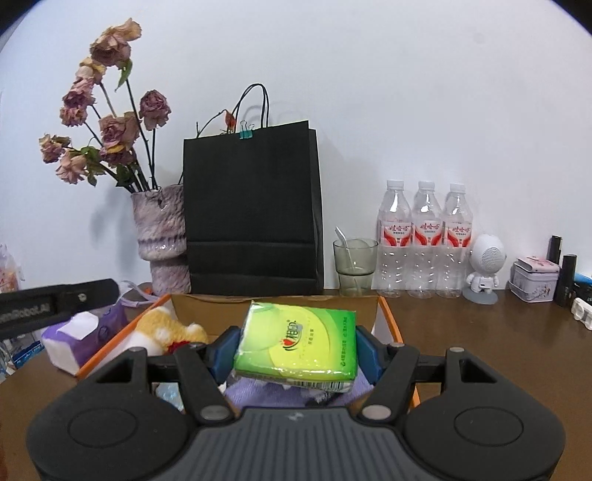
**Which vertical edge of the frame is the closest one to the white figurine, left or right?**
right

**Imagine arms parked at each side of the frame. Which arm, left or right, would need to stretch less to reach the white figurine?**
right

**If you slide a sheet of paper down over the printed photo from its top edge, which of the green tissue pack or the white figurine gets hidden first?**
the white figurine

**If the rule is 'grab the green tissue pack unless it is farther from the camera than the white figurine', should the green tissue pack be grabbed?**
yes

